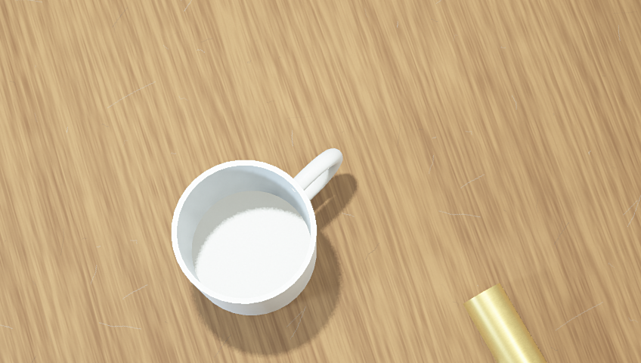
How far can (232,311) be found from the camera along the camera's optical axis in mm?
755

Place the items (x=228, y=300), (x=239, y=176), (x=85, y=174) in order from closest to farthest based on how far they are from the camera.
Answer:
(x=228, y=300) → (x=239, y=176) → (x=85, y=174)

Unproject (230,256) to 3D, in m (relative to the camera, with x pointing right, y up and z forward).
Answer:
(-0.058, -0.048, 0.765)

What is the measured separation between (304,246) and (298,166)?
0.174 feet

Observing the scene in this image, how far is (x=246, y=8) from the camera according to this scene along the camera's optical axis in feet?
2.624

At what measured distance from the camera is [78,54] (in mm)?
794

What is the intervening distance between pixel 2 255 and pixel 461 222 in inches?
11.67

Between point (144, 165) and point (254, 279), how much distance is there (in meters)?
0.104

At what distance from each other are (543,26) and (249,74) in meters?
0.199

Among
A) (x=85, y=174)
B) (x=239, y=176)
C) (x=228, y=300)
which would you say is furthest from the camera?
(x=85, y=174)

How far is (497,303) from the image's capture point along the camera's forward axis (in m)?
0.737

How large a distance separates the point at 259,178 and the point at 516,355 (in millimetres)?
191

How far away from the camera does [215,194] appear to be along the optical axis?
0.749 metres

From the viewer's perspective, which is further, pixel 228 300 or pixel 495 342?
pixel 495 342

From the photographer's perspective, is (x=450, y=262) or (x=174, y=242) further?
(x=450, y=262)

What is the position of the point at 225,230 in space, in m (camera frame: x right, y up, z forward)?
(-0.061, -0.031, 0.768)

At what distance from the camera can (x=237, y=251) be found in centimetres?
76.5

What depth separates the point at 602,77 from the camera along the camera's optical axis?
31.16 inches

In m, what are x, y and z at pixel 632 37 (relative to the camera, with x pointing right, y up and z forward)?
(0.208, 0.096, 0.797)

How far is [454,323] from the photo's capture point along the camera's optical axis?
76.1cm

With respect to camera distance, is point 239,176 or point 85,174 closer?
point 239,176

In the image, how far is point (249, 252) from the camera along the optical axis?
2.510ft

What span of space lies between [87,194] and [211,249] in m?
0.089
